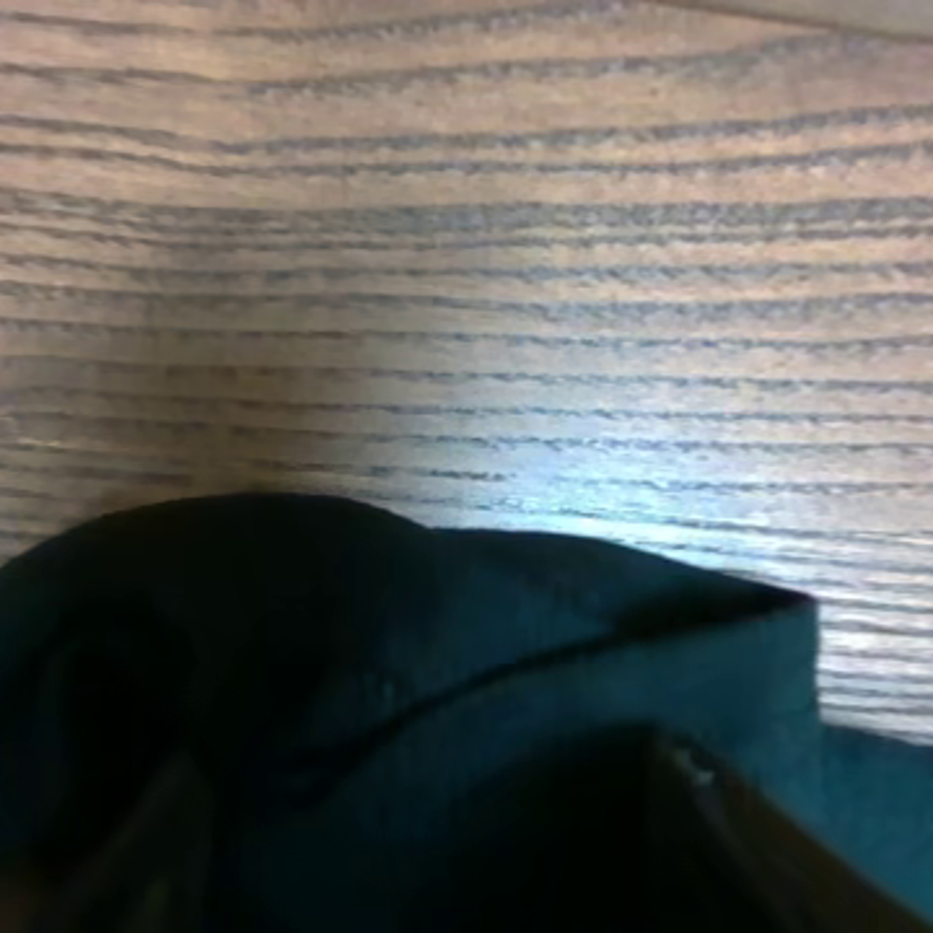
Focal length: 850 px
Relative to the end effector, the black garment near x=320, y=672 falls on the left.
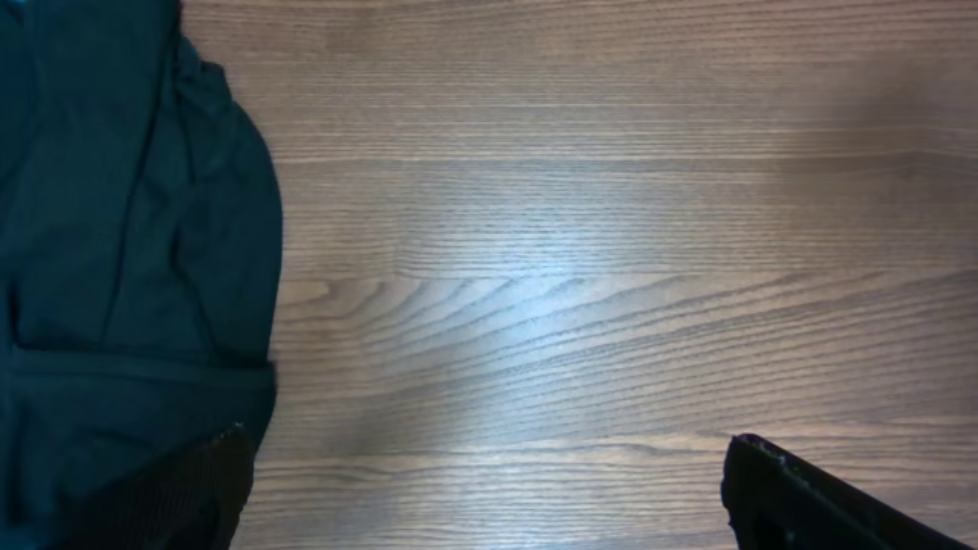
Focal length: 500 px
Relative to the end effector, the black garment near x=141, y=207 falls on the left.
